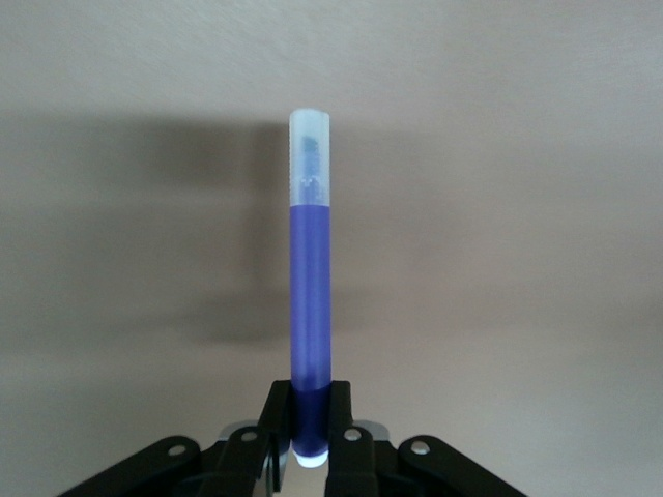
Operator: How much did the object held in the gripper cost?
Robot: The photo can't tell me what it cost.
Operator: what depth is the point at (44,439) at
Answer in cm. A rough figure will do. Number only.
Robot: 24
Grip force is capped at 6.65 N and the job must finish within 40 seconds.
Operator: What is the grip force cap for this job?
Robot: 6.65 N
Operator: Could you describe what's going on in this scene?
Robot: A black gripper is holding a blue marker or pen with a clear, pale cap upright between its jaws. Behind it is a plain greyish-beige surface with soft, blurry shadows, and nothing else stands out.
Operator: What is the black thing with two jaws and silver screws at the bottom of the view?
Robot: A robot-style gripper
